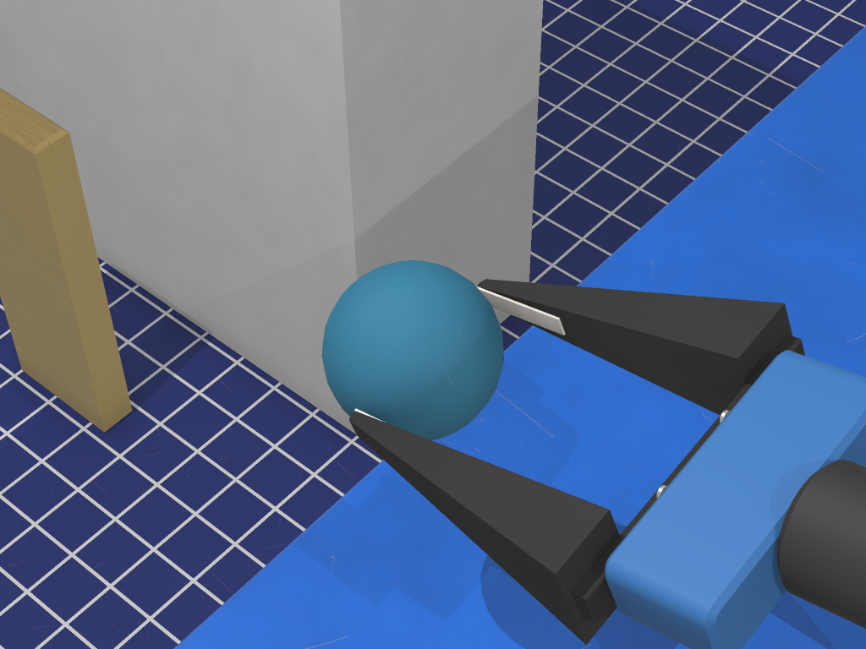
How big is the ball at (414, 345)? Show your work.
Physical size ≈ 6.5 cm
Edges: (328, 320), (500, 371)
Size in the image = √((500 − 328)² + (371 − 320)²) = 179 px
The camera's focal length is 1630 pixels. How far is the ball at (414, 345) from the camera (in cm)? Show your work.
Depth = focal length × physical size ÷ size in the image = 1630 × 6.5 ÷ 179 = 59.2 cm
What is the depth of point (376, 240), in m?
1.481
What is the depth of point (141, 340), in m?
1.764
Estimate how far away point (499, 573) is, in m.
0.670
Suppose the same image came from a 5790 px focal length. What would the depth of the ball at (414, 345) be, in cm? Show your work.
Depth = focal length × physical size ÷ size in the image = 5790 × 6.5 ÷ 179 = 210.3 cm
